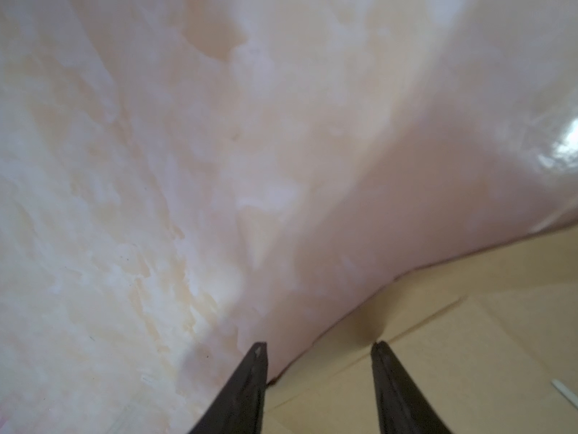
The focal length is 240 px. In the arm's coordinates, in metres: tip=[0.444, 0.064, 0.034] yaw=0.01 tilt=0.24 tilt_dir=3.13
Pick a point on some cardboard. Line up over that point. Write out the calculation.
Cardboard: pixel (500, 338)
Going straight down, the gripper lands at: (327, 310)
Gap right in the image ≈ 0.073 m
Gap up in the image ≈ -0.001 m
Image right, in the arm's axes = (cos(yaw), sin(yaw)) = (cos(0.01), sin(0.01)) = (1.000, 0.010)
Image up, in the arm's axes = (-sin(yaw), cos(yaw)) = (-0.010, 1.000)
Move = gap right · image right + gap up · image up = 0.073 · (1.000, 0.010) + (-0.001) · (-0.010, 1.000) = (0.073, 0.000) m
Goal = tip + move = (0.444, 0.064) + (0.073, 0.000) = (0.517, 0.064) m
Distance to move = √(0.073² + 0.000²) = 0.073 m
Lined up before moving (within 0.02 m)? 0.073 ≥ 0.02, so no
